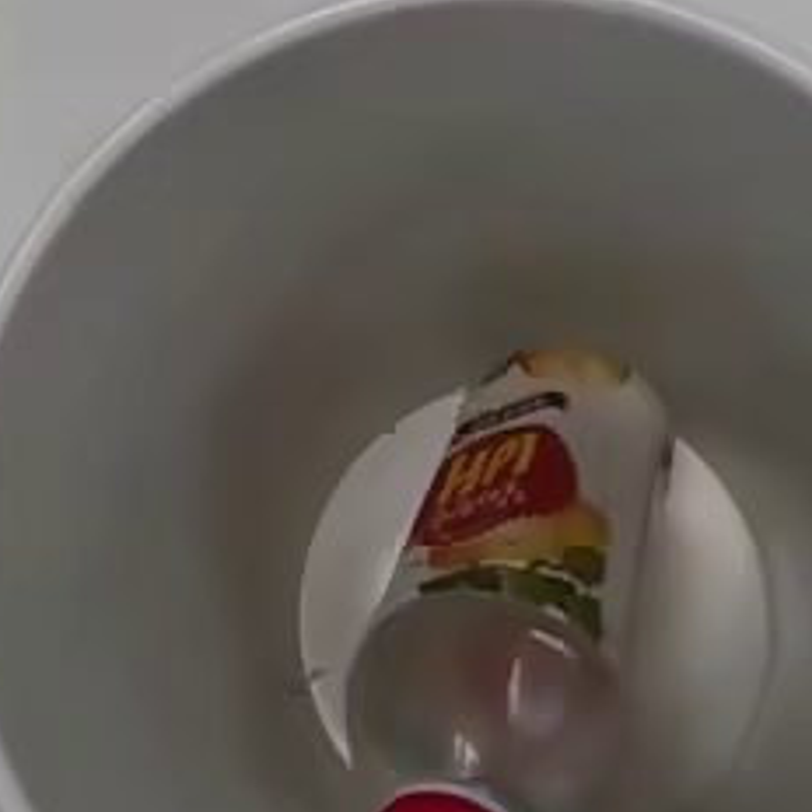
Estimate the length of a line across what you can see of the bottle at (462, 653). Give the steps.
True span: about 5.8 cm
Edge pixels: (376, 617), (615, 717)
Span in pixels = sqrt((615 - 376)^2 + (717 - 617)^2) = 259 px
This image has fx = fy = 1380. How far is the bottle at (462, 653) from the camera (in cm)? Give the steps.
Distance = focal length * true span / span in pixels = 1380 * 5.8 / 259 = 30.9 cm
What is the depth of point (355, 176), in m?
0.339
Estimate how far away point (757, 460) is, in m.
0.413
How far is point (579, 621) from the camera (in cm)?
30.9
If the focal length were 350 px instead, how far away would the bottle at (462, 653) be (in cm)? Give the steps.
Distance = focal length * true span / span in pixels = 350 * 5.8 / 259 = 7.8 cm
